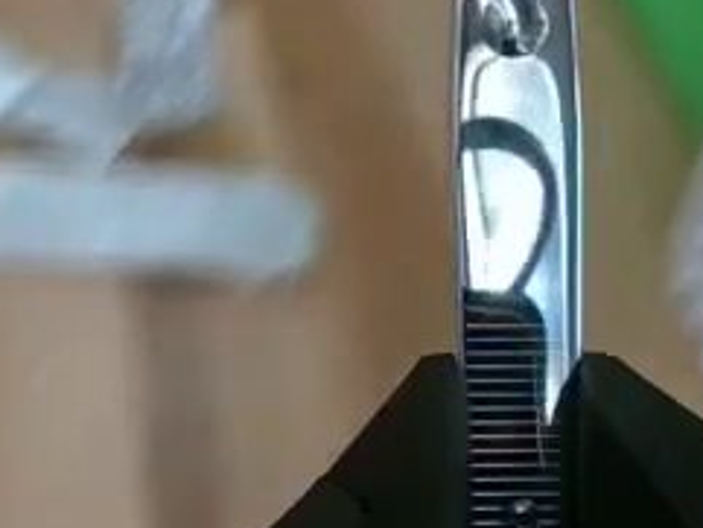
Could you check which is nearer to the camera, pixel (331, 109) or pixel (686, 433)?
pixel (686, 433)

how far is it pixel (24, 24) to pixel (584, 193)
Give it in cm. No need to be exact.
17

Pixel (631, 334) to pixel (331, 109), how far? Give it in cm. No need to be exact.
11

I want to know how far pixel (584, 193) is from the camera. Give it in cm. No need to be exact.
27

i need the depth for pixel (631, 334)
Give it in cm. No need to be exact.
24

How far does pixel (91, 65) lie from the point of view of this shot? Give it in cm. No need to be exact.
28

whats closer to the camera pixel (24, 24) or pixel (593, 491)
pixel (593, 491)

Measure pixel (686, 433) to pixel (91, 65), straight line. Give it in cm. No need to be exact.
24

